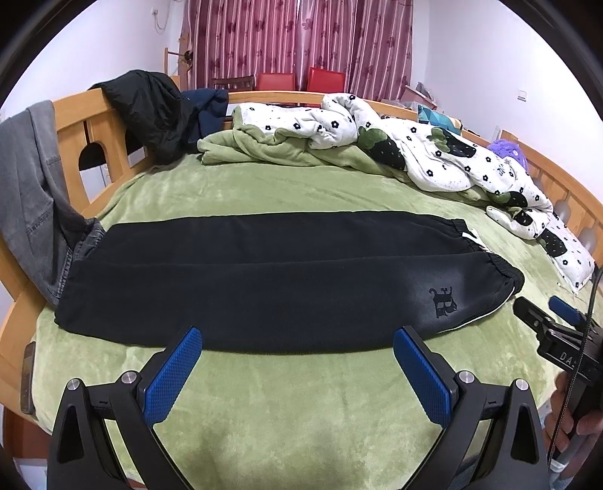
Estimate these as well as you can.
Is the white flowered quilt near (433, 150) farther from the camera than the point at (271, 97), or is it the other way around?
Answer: The point at (271, 97).
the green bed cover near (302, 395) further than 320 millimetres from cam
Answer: No.
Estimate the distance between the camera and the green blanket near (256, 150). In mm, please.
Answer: 750 millimetres.
